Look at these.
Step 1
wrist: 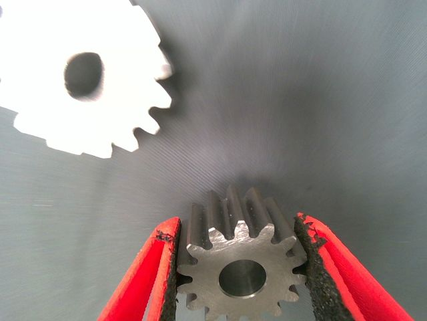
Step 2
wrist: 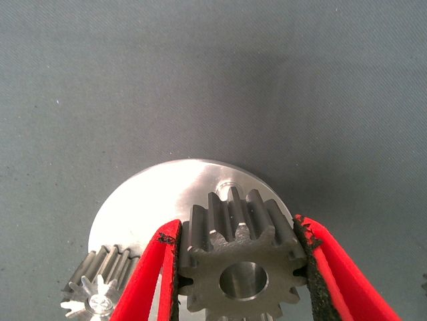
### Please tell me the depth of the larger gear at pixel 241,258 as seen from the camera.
7.7 centimeters

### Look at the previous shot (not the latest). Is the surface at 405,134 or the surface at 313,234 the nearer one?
The surface at 313,234

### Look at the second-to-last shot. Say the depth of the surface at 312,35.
10.6 centimeters

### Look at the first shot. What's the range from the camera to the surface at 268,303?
8.2 centimeters

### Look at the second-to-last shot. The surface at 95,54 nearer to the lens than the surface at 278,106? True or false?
True

